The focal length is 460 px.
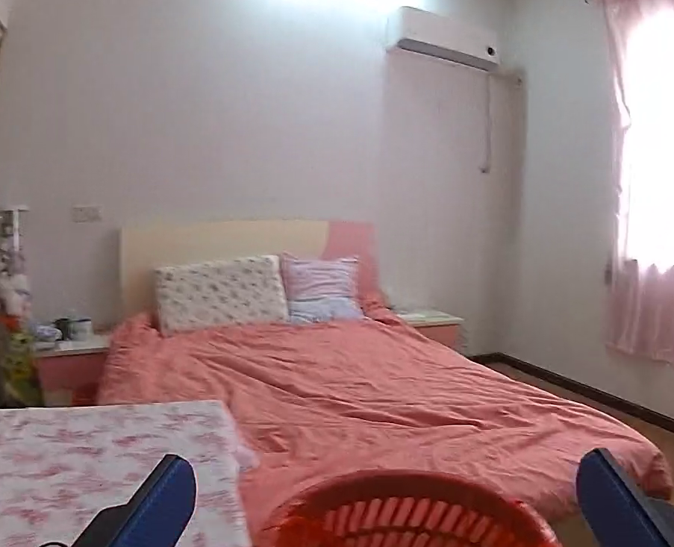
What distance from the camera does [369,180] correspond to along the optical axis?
9.213 feet

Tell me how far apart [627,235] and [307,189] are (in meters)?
1.857

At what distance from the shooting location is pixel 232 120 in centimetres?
247.9

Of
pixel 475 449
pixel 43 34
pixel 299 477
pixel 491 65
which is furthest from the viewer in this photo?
pixel 491 65

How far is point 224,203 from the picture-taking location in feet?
8.211

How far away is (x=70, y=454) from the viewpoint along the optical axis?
1.545ft

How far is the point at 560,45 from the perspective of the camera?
2674 mm

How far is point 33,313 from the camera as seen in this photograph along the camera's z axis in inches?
83.89

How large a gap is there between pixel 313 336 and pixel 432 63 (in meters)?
2.050

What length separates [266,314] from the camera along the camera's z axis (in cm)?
230.3

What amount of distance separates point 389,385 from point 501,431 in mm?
483

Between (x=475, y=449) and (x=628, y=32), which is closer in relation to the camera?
(x=475, y=449)

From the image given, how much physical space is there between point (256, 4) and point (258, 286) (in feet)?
5.635

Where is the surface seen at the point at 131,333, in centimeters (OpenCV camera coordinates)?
(-95.0, 25.3, 196.5)

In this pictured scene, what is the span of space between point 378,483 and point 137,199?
7.431ft

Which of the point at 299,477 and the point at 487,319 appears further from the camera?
the point at 487,319

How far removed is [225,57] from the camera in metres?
2.422

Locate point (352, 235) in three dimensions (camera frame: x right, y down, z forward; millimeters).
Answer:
(90, -225, 2721)

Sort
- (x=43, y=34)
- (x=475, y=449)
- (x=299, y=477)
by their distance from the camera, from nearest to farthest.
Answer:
(x=299, y=477)
(x=475, y=449)
(x=43, y=34)

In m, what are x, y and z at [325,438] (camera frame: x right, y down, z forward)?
(-0.033, 0.404, 1.087)

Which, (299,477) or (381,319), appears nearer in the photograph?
(299,477)

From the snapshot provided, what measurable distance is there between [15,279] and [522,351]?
3205mm

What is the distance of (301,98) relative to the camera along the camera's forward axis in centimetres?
260.9
